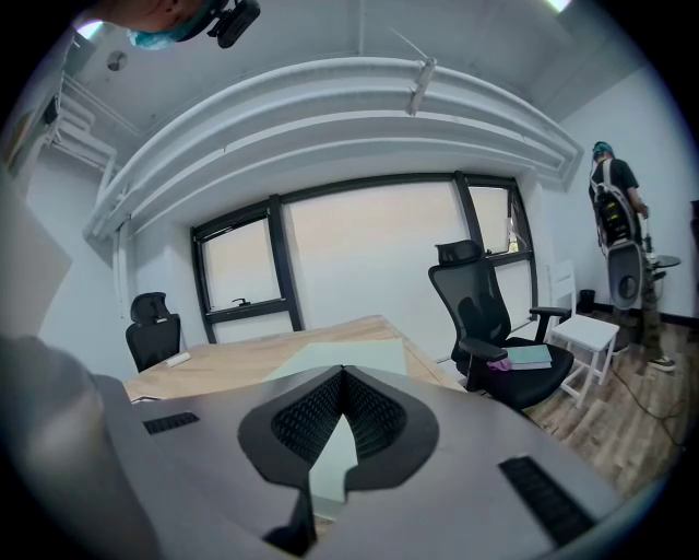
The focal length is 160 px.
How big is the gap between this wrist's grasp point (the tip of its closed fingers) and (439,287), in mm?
949

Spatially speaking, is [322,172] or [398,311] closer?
[322,172]

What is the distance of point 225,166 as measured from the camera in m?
0.87

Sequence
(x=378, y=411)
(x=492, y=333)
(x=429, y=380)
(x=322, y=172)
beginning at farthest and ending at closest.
(x=322, y=172), (x=492, y=333), (x=429, y=380), (x=378, y=411)

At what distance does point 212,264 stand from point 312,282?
0.94 metres

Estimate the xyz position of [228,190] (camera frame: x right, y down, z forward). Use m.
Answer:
(-0.824, -0.647, 0.920)

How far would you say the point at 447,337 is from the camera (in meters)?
1.28

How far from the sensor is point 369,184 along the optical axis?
120.3 centimetres

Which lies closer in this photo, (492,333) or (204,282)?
(492,333)

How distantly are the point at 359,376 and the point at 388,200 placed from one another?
4.591 feet

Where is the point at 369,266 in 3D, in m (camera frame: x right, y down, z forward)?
(0.173, -0.132, 1.257)

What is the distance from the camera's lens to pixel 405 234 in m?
1.25

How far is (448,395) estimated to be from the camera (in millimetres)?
64

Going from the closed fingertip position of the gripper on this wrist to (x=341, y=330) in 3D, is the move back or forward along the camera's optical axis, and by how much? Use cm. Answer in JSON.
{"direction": "forward", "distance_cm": 68.3}

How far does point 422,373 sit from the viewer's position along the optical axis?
33.7 centimetres

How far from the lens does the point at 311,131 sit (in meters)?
0.84

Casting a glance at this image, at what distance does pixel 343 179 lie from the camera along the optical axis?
3.872ft

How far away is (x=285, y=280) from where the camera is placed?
3.872ft

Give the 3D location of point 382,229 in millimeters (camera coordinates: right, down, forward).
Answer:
(280, -428, 1248)

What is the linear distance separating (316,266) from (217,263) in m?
0.88

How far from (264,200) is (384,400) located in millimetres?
1487

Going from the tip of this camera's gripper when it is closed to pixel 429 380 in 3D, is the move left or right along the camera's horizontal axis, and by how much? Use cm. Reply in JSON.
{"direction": "right", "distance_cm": 18.6}

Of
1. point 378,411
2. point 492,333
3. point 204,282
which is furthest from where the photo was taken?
point 204,282

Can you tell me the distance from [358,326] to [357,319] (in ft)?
0.40

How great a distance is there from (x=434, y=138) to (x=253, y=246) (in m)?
1.65

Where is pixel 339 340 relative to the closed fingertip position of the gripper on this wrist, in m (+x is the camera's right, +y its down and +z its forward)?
(-0.026, 0.184, 0.558)

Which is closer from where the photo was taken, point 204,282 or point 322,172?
point 322,172
